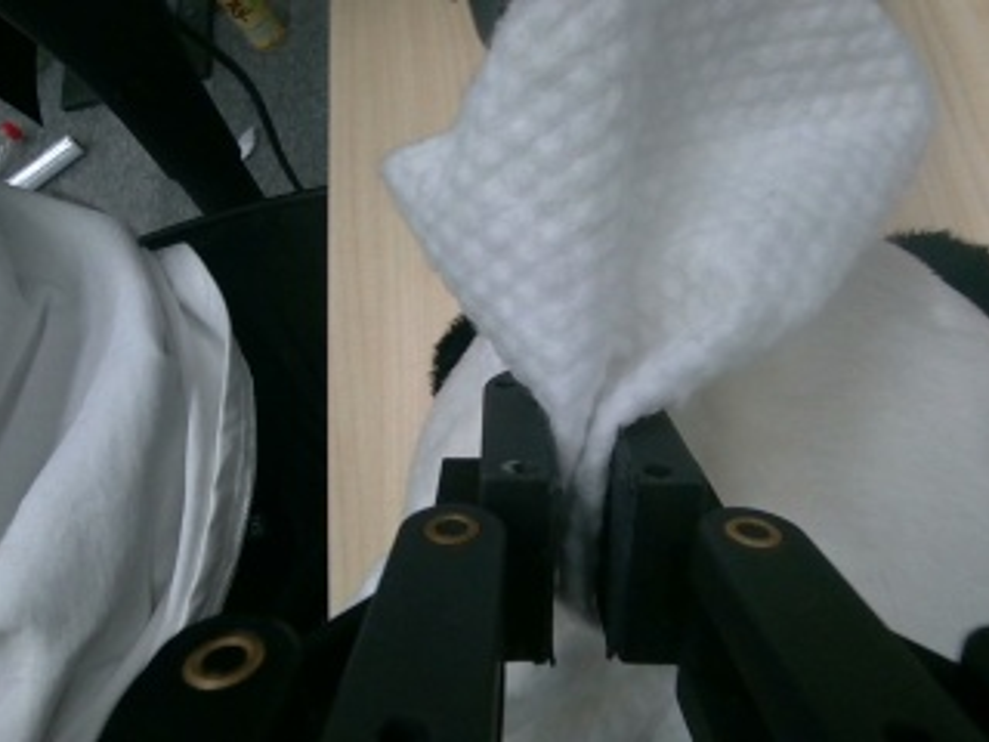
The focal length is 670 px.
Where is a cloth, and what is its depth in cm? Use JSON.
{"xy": [650, 193], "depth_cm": 8.5}
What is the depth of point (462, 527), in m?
0.07
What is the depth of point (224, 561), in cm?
30.8
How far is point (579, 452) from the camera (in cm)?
9.1
